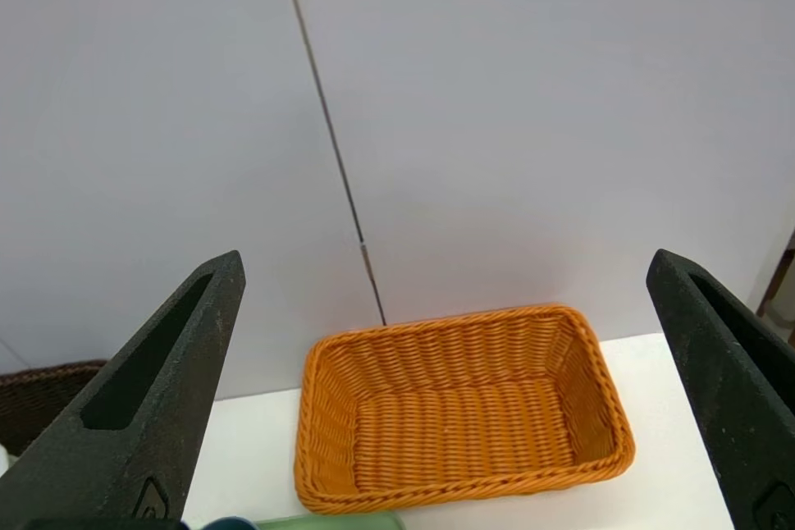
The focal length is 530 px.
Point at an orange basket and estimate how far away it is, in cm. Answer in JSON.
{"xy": [461, 408], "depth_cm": 59.3}
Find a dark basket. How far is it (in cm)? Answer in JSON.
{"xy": [2, 408], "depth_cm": 61.4}
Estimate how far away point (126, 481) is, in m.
0.067
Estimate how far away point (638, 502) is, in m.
0.498
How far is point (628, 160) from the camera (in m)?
0.457
